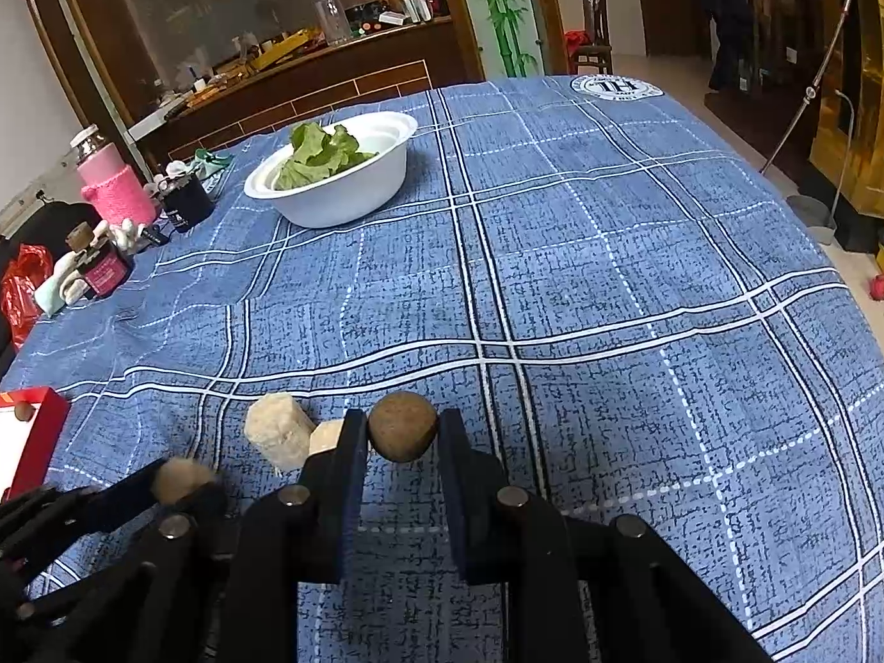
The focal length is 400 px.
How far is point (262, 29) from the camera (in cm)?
99.1
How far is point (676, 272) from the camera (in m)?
0.178
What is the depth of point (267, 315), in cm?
24.5
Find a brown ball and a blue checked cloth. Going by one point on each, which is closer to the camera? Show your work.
Brown ball: pixel (402, 420), depth ~ 11.3 cm
Blue checked cloth: pixel (576, 269), depth ~ 20.3 cm
Compare the depths: 11.3 < 20.3
Closer to the camera: brown ball
